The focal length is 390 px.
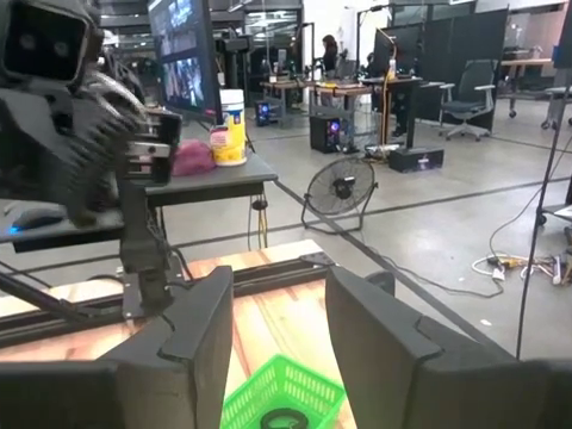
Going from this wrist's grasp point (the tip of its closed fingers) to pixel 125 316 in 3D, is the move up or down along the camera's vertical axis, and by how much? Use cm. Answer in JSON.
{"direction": "down", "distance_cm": 16.9}

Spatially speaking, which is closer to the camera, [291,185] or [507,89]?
[291,185]

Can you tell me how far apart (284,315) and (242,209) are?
2889 mm

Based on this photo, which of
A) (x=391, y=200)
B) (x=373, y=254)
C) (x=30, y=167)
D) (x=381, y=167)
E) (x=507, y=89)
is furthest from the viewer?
(x=507, y=89)

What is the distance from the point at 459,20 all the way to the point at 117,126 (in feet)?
20.79

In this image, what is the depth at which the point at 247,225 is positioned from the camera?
3.21 metres

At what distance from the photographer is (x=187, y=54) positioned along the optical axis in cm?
103.2

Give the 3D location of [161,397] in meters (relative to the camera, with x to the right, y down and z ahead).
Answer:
(-0.014, 0.020, 0.040)

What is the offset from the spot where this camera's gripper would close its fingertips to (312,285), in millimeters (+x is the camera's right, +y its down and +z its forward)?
(55, 129, 704)

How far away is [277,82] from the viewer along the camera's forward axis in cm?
577.9

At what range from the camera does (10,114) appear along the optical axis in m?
0.19

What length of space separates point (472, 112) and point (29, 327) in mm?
6109

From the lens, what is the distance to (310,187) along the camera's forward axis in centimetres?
305.8

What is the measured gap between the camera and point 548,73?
5.90 metres

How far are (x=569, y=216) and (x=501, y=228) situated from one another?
407 mm

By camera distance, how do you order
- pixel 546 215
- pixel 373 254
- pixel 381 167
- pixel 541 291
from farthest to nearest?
pixel 381 167
pixel 546 215
pixel 373 254
pixel 541 291

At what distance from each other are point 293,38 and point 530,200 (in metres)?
3.91

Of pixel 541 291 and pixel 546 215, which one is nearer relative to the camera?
pixel 541 291

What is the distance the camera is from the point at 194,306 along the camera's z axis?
76 millimetres

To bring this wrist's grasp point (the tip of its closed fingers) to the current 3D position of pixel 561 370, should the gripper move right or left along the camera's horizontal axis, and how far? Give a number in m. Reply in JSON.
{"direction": "right", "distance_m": 0.028}

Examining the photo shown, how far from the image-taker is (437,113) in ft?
19.08

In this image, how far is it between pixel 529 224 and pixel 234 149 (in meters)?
2.81

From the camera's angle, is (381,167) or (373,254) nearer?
(373,254)

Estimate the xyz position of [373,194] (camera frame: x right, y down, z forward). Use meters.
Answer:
(0.827, -0.188, 3.804)

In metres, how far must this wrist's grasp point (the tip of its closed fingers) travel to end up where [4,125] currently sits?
0.18

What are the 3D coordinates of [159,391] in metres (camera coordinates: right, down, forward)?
(-0.014, 0.019, 0.039)

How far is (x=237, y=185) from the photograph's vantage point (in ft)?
3.48
